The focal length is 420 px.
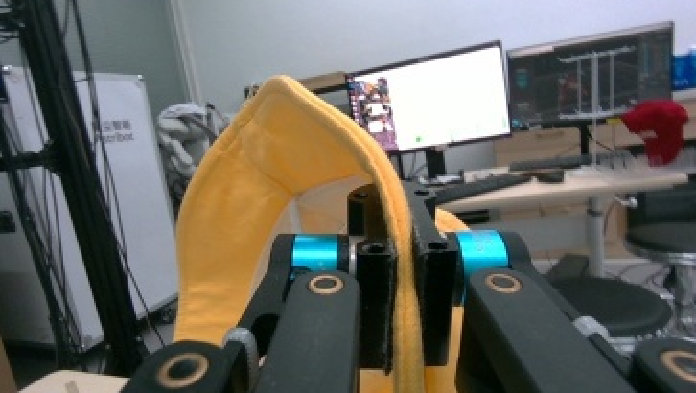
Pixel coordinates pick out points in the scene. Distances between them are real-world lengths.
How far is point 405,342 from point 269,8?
3.56m

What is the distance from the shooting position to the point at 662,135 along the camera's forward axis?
1256 mm

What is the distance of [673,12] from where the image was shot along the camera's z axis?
2440 mm

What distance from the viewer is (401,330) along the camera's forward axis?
0.273 ft

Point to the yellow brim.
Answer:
(265, 156)

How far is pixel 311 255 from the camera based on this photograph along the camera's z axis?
0.09 m

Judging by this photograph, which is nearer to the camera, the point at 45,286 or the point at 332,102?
the point at 45,286

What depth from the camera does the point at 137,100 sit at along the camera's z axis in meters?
2.30

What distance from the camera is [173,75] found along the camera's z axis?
347.2 centimetres

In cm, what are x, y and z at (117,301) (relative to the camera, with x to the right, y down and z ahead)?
(-74.7, 34.3, 133.2)

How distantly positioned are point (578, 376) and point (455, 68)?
5.518ft

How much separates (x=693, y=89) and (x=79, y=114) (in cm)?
265.0

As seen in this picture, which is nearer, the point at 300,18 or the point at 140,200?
the point at 140,200

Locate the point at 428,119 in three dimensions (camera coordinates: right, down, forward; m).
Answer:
(0.321, -0.306, 1.673)

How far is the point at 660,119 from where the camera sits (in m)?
1.24

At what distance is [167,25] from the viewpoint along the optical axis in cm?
346.6

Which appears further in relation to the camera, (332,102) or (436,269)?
(332,102)

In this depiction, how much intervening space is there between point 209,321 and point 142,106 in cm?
247.2
